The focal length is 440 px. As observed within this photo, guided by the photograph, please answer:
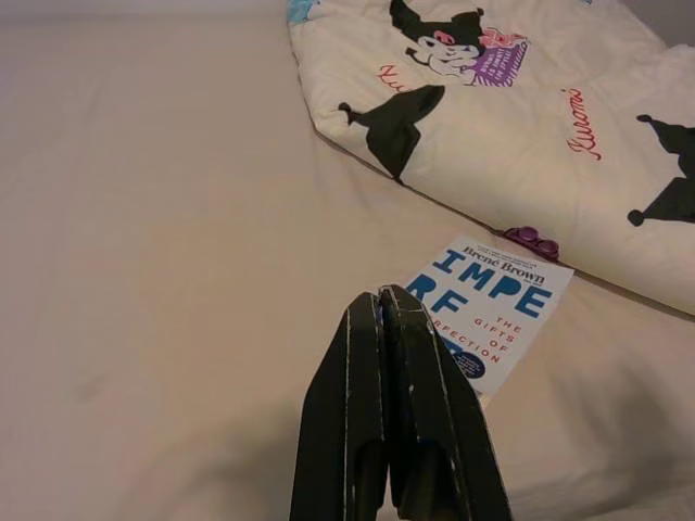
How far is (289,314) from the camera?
0.447 meters

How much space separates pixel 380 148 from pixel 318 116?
10.7 cm

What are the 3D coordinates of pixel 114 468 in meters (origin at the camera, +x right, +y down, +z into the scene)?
(-0.185, 0.164, 0.349)

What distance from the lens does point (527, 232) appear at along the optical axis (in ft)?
1.738

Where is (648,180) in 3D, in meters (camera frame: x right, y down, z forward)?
(0.344, -0.091, 0.510)

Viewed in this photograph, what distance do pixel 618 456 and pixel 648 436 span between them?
0.133ft

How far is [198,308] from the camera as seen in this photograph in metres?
0.437

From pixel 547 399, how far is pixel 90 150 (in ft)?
2.028

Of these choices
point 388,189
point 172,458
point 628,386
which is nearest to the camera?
point 172,458

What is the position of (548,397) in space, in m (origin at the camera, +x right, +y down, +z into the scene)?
(0.194, 0.135, 0.434)

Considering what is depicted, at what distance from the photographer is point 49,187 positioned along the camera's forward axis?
0.534 m

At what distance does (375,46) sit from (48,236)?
51.8cm

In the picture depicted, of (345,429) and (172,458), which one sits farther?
(172,458)

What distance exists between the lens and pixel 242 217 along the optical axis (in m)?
0.514

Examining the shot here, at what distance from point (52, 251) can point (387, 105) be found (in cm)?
41.1

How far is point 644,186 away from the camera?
0.506 meters

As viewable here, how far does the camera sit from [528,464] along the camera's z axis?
0.398 meters

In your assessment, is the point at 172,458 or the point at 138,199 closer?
the point at 172,458

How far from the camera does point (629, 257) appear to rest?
487 mm

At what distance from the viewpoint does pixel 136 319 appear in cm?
42.5

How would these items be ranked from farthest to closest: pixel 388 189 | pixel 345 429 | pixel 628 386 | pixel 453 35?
1. pixel 453 35
2. pixel 388 189
3. pixel 628 386
4. pixel 345 429

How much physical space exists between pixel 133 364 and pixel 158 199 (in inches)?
8.31

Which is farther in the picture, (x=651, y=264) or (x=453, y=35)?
(x=453, y=35)
